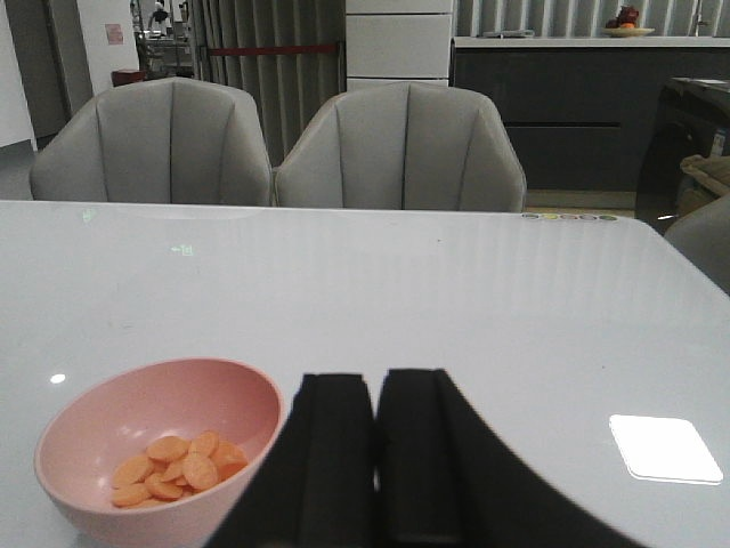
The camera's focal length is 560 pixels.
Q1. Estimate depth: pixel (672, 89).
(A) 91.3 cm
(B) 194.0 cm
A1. B

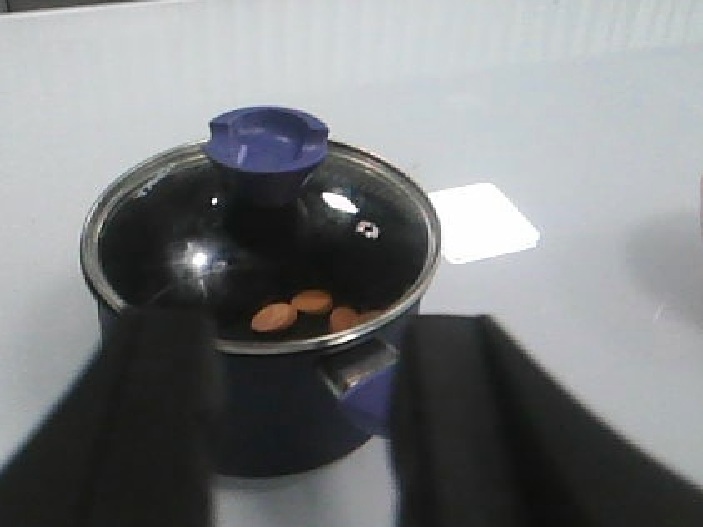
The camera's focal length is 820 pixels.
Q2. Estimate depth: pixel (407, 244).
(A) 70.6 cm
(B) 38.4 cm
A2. B

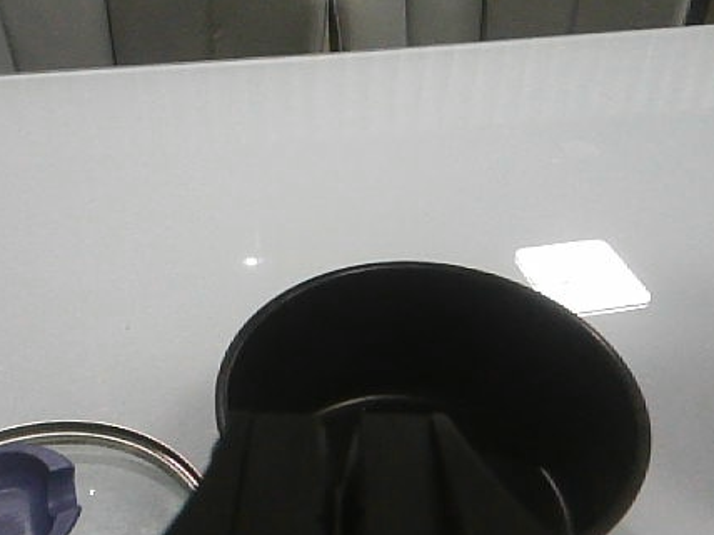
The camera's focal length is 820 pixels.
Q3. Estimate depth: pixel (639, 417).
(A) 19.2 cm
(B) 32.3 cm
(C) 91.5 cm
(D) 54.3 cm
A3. B

